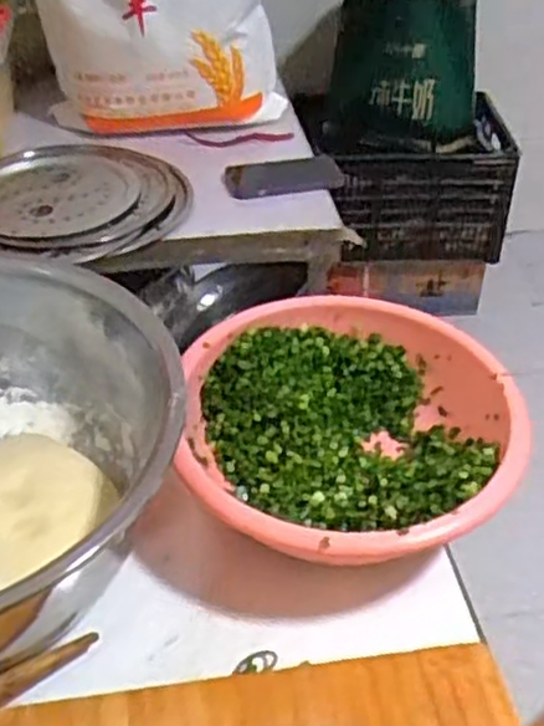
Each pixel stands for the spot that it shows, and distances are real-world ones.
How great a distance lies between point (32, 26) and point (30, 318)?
75.7 cm

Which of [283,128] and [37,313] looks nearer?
[37,313]

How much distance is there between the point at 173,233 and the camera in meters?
1.019

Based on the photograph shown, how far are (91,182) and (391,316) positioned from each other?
48.5cm

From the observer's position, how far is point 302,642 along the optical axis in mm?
657

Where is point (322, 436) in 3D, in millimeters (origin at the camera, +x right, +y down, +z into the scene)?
(45, 66, 767)

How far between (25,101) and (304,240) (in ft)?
2.176

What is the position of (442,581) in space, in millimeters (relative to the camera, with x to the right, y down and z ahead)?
(136, 173, 681)

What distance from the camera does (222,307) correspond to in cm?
149.1

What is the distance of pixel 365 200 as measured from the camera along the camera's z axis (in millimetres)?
1927

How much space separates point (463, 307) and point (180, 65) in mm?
1198

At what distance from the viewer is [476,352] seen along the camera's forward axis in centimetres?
77.3

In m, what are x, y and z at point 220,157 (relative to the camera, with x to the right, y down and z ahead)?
(-0.071, -0.285, 1.164)

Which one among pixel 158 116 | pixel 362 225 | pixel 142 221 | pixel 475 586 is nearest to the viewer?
pixel 142 221

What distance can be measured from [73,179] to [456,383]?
1.910ft

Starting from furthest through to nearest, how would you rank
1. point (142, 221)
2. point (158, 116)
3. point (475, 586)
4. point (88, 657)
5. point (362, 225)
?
point (362, 225) > point (475, 586) > point (158, 116) > point (142, 221) > point (88, 657)

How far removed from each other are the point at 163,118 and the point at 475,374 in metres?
0.646

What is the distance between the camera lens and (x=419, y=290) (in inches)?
82.94

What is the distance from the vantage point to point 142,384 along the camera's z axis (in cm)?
74.5

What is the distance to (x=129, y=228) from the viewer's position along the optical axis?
1020mm

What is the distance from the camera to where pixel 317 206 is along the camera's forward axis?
1.072 metres

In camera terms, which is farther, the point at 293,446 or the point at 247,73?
the point at 247,73
